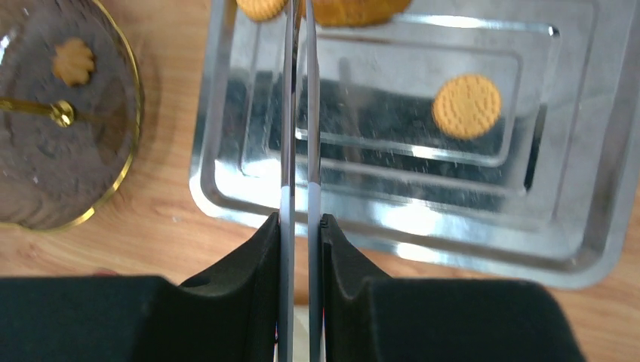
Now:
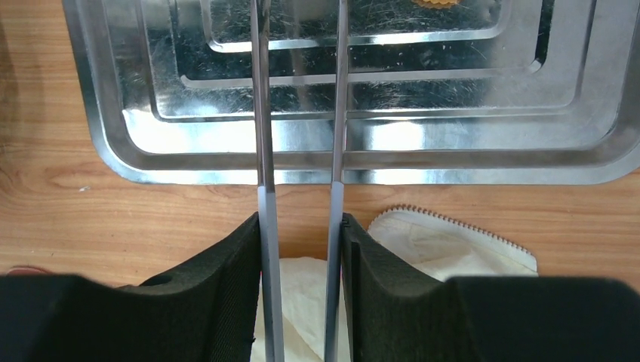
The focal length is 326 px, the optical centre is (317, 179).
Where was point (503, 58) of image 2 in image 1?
[501, 180]
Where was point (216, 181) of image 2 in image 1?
hidden
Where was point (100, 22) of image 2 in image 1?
[220, 101]
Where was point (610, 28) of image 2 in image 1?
[578, 175]
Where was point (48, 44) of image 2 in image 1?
[180, 108]
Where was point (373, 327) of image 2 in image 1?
on the gripper
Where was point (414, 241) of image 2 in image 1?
hidden
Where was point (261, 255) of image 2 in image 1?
on the gripper
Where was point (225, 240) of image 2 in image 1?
on the gripper
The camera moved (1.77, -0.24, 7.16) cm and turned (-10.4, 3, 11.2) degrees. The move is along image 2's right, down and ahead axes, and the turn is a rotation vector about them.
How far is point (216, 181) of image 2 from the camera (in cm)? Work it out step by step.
Same point in image 1: hidden, so can't triangulate
Depth by eye ≈ 22.3 cm
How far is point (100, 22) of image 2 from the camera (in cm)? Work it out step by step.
Same point in image 1: (220, 101)
Lens distortion: small
With the camera's turn undone = (220, 101) rotated by (10.4, -3, -11.2) degrees = (174, 57)
Shift in x = 174 - 100 = 74 px
Pixels from centre = 174 - 317 = -143 px
Depth = (focal length * move right - pixels from centre * move ahead) / shift = (326 * 1.77 - (-143) * 7.16) / 74 = (577.02 - (-1023.88)) / 74 = 1600.9 / 74 = 21.6 cm
